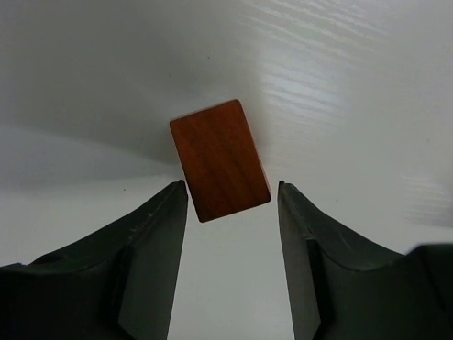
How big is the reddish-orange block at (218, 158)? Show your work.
Actual size ≈ 4.1 cm
Endpoints: (202, 110), (236, 211)
Apparent size = √((236 - 202)² + (211 - 110)²) = 107 px
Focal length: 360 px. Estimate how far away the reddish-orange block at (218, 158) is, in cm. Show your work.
Distance from the camera = focal length × actual size / apparent size = 360 × 4.1 / 107 = 13.8 cm
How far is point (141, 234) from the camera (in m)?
0.089
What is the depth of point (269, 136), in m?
0.156
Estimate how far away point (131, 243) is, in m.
0.083
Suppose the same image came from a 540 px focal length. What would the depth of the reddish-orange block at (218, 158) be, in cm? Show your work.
Distance from the camera = focal length × actual size / apparent size = 540 × 4.1 / 107 = 20.7 cm
